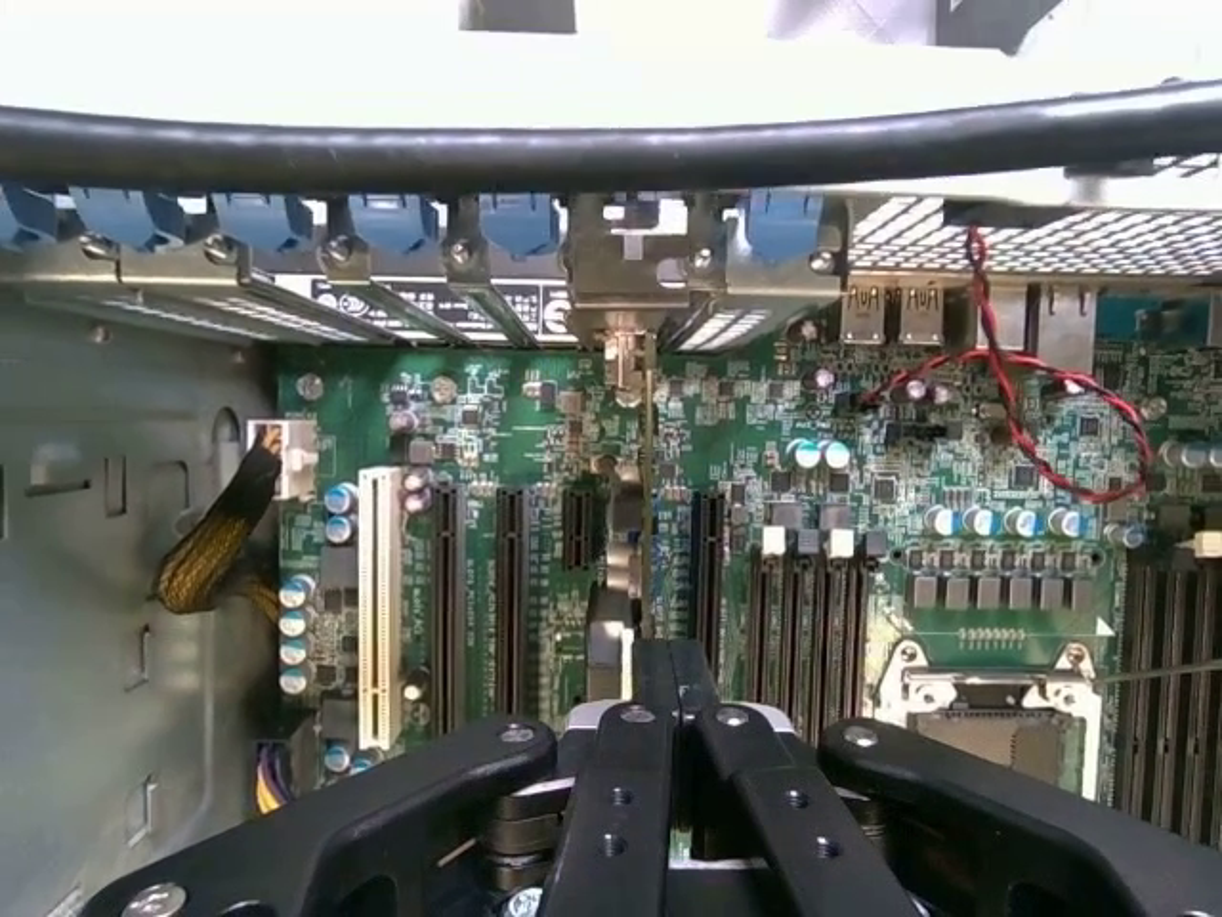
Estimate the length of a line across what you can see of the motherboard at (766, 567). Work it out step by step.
Physical span ≈ 28.6 cm
Edge pixels: (281, 567), (1200, 567)
Apparent span = 1200 − 281 = 919 px
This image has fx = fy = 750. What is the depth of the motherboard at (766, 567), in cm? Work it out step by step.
Distance = focal length × physical span / apparent span = 750 × 28.6 / 919 = 23.3 cm
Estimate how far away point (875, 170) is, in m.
0.083
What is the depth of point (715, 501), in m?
0.233
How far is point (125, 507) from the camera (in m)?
0.174
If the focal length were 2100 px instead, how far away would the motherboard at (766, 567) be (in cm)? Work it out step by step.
Distance = focal length × physical span / apparent span = 2100 × 28.6 / 919 = 65.4 cm
